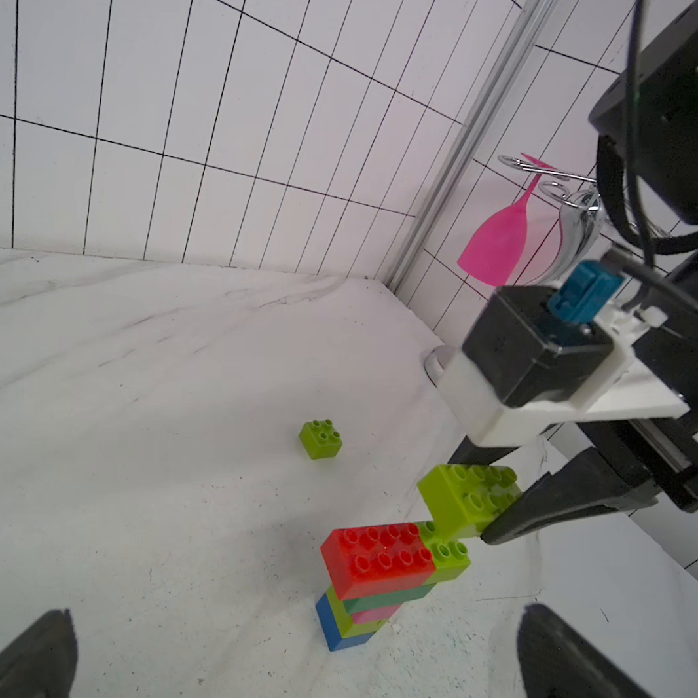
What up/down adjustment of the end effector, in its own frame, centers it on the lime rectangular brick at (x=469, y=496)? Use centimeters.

down: 6.6 centimeters

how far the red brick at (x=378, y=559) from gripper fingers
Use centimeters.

around 17.8 centimeters

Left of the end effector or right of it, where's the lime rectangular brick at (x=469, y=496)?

right

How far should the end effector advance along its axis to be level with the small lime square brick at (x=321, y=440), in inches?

around 11.6 inches

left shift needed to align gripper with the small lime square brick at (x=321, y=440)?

no

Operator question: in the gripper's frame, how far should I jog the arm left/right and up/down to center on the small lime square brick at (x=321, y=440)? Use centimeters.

right: 3.5 centimeters / down: 16.0 centimeters

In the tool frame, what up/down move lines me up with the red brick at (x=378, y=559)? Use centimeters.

down: 11.8 centimeters

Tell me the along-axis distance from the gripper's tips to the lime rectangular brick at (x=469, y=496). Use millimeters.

around 113 millimeters

